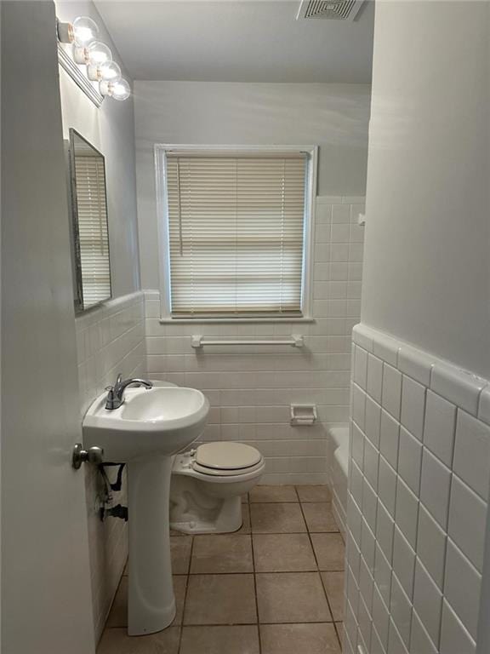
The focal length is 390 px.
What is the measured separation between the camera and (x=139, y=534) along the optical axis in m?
1.54

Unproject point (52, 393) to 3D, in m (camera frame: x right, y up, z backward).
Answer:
(-0.40, -0.14, -0.82)

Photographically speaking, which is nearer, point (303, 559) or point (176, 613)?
point (176, 613)

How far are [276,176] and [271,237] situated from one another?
36 centimetres

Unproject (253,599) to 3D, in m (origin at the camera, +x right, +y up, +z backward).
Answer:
(0.04, -1.20, -1.72)

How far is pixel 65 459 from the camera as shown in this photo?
0.91m

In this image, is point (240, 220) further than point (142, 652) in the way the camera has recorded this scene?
Yes

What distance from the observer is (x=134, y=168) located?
2.31 metres

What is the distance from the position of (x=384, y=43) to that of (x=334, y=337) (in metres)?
1.79

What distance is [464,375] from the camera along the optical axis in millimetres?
617

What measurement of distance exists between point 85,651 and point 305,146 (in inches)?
96.7

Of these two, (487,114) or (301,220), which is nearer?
(487,114)

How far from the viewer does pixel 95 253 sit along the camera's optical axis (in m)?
1.59

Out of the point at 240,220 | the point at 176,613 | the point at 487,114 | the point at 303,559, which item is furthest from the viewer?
the point at 240,220

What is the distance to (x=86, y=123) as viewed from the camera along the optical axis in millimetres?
1502

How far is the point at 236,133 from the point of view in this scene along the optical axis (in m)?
2.32

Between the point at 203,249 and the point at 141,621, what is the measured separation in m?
1.88

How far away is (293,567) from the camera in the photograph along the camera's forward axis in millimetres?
1904

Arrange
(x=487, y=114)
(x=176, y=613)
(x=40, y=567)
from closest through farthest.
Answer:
1. (x=487, y=114)
2. (x=40, y=567)
3. (x=176, y=613)

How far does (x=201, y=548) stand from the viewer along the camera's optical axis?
80.0 inches

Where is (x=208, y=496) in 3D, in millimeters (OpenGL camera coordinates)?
(-200, -940, -2172)

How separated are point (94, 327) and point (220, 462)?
3.24ft

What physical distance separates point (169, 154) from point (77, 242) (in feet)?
3.94
